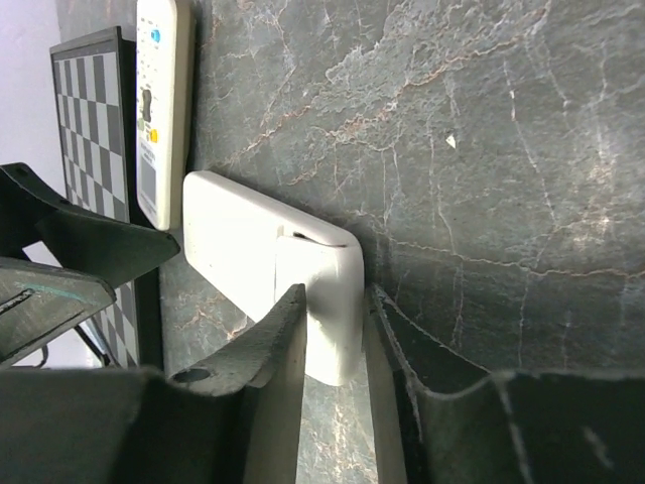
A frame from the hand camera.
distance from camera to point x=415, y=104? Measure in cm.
13 centimetres.
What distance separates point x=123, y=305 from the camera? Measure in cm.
That's 39 centimetres.
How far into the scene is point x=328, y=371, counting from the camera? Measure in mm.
The depth is 156 millimetres.
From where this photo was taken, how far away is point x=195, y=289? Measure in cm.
Maybe 30 centimetres.
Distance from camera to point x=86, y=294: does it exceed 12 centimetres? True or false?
true
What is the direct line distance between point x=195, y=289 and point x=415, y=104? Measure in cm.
roughly 22 centimetres
